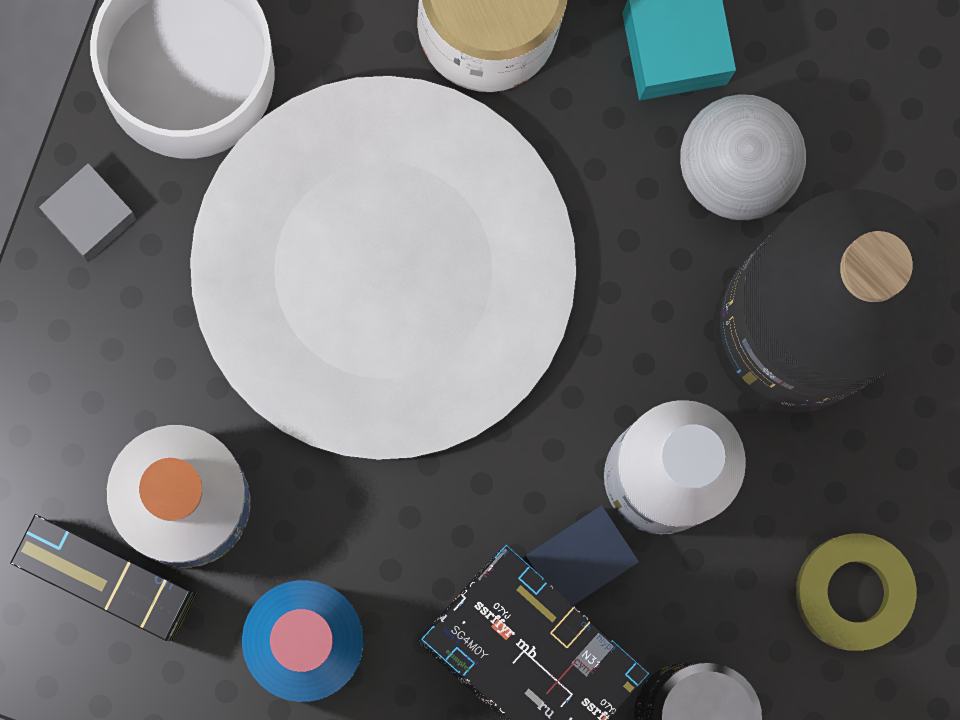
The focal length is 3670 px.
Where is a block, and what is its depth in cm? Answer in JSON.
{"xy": [583, 556], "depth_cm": 187.7}
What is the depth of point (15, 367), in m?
1.913
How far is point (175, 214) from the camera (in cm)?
192.2
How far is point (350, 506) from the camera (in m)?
1.912
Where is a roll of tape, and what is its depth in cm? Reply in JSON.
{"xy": [889, 575], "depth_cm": 189.9}
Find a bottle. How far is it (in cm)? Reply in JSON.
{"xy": [178, 496], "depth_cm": 175.8}
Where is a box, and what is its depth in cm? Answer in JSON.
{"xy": [529, 648], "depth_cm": 173.5}
